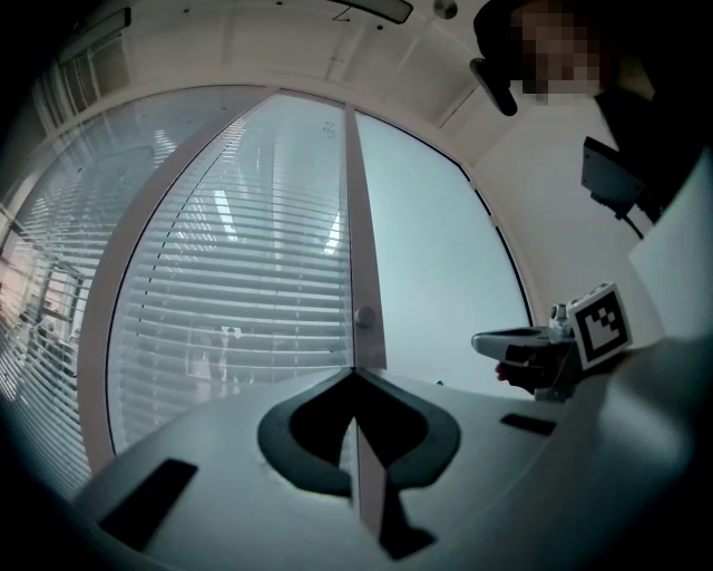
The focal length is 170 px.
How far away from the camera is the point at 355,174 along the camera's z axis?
39.5 centimetres

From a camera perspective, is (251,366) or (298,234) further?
(298,234)

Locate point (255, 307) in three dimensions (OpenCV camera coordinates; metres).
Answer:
(-0.140, 0.030, 0.214)

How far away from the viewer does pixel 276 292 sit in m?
0.23

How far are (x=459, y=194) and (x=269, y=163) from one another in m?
0.87

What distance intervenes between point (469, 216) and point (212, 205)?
3.022 ft

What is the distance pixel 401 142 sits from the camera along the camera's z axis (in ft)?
2.36

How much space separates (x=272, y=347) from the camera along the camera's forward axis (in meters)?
0.20

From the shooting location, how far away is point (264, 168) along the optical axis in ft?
1.00

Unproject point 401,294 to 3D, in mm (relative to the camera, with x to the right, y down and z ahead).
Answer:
(98, 20, 350)

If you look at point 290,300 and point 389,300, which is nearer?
point 290,300

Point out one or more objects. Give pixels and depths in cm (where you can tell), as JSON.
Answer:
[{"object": "knob", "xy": [363, 317], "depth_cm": 25.5}, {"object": "white wall", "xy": [558, 222]}]

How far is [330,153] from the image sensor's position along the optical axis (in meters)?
0.41

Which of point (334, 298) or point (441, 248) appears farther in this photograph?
point (441, 248)

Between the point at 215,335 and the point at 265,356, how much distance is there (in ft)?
0.25

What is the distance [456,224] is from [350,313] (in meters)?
0.58

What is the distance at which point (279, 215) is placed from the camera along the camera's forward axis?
278mm

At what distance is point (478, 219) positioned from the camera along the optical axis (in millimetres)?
709
